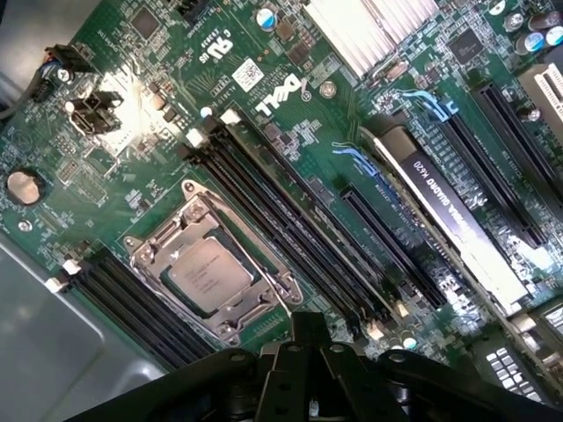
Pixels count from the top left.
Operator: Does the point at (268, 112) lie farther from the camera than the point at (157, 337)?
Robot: nope
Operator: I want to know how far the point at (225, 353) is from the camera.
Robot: 0.101 m
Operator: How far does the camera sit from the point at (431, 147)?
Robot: 0.181 m
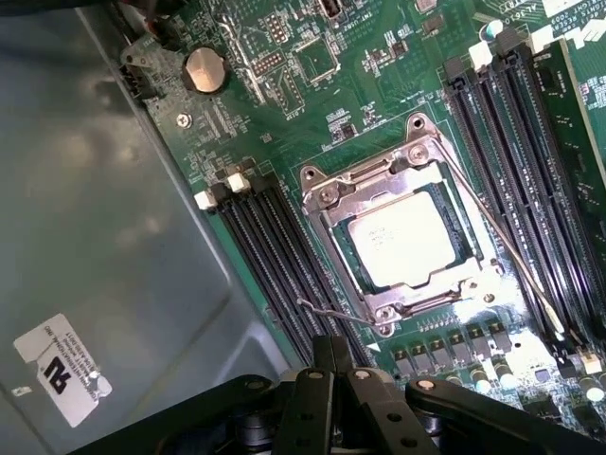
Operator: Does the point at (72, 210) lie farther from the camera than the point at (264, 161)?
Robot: nope
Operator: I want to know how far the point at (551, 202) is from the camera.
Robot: 0.164 m
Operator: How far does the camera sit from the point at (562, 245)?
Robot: 0.170 m
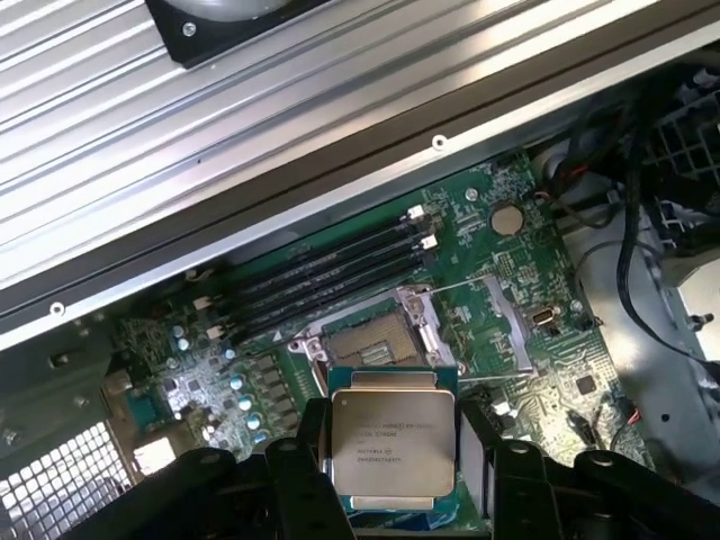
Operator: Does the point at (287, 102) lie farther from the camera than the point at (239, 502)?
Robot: yep
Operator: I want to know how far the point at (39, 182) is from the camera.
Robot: 0.326 m
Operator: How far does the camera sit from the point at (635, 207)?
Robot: 0.241 m
